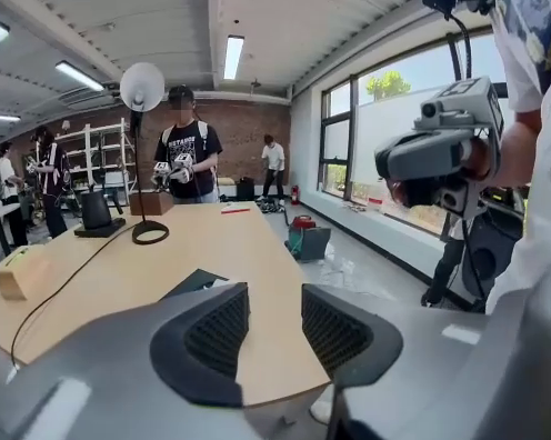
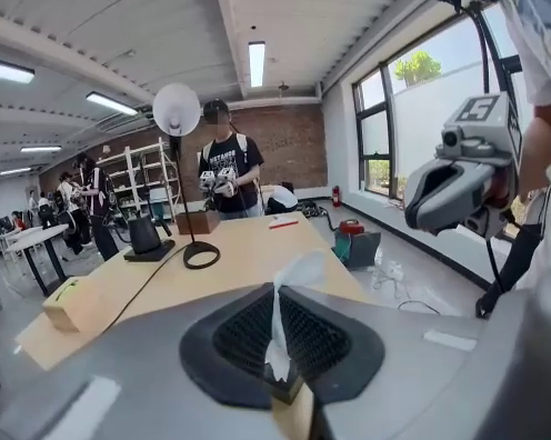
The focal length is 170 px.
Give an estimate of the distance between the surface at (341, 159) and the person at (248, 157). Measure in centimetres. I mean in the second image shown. 290 cm
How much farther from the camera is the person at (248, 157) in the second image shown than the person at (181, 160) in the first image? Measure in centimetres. 20 cm
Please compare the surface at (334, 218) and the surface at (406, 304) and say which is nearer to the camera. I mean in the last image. The surface at (406, 304)
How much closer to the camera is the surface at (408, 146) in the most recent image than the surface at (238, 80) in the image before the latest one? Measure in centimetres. 106 cm
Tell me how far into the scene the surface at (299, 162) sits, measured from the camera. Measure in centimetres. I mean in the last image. 409 cm
